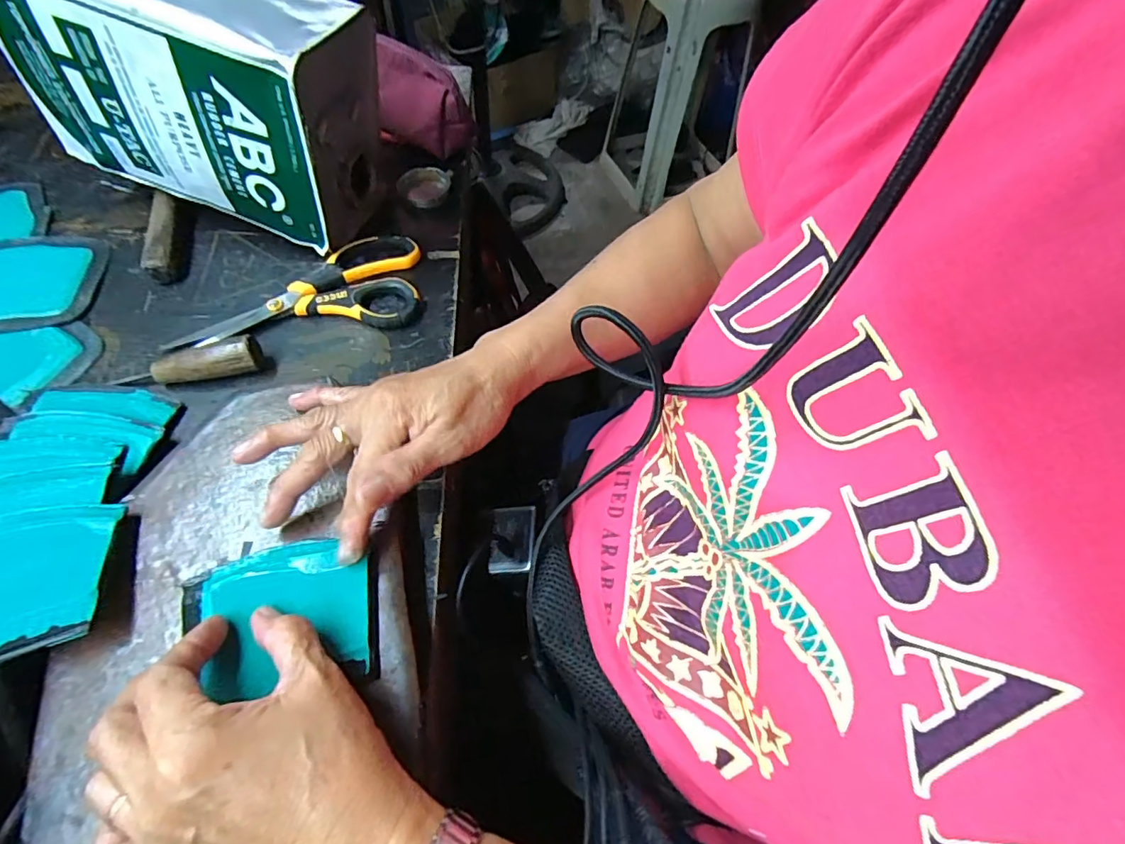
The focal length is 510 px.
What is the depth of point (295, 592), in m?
0.264
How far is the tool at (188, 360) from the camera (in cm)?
36.3
